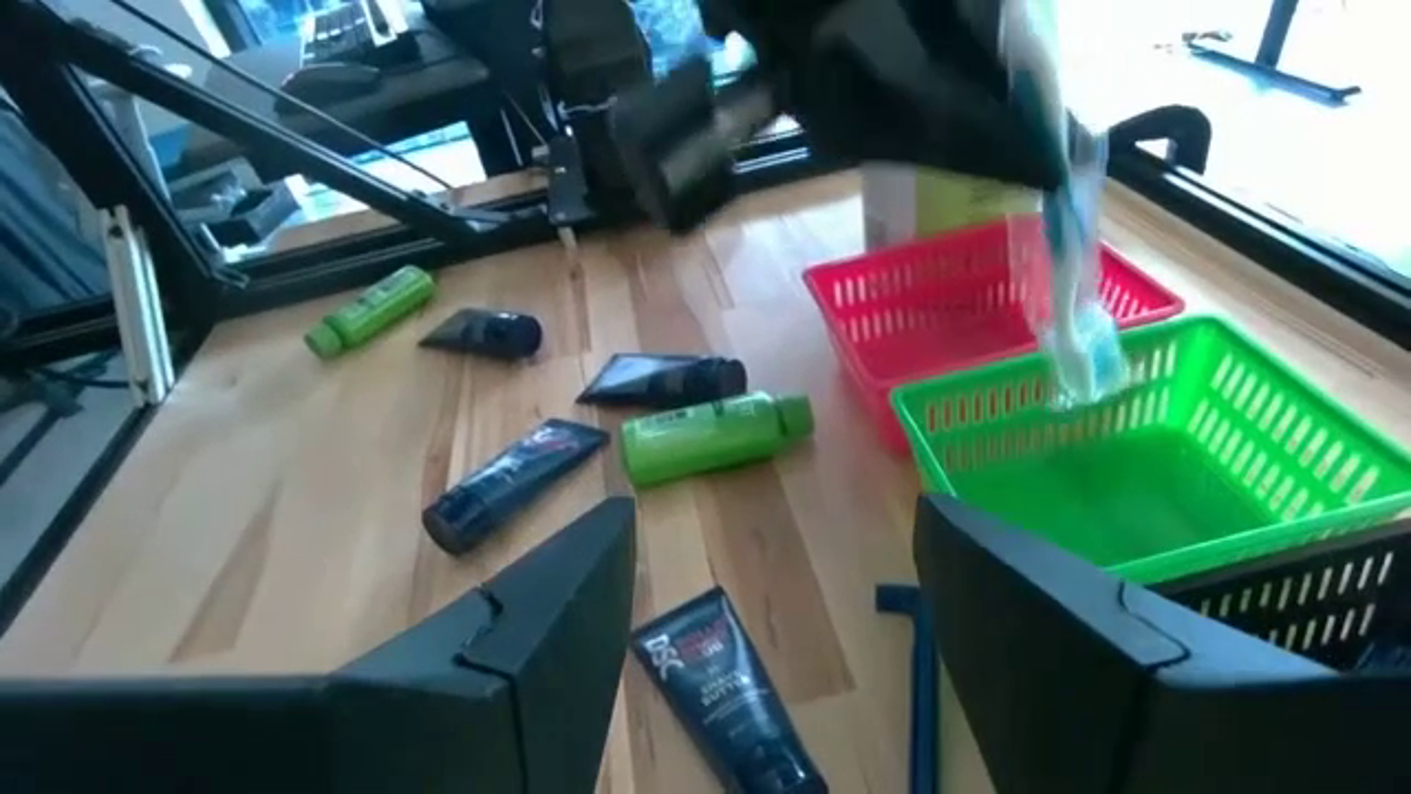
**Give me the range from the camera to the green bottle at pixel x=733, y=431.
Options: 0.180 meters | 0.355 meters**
0.355 meters

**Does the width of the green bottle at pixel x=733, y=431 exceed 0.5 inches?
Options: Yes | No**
Yes

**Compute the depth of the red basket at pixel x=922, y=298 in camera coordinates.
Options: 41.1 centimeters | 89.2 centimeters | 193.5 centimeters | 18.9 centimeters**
41.1 centimeters

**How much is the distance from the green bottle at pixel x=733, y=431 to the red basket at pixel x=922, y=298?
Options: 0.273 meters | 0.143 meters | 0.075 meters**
0.143 meters

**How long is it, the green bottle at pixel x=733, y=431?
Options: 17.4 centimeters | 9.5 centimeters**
9.5 centimeters

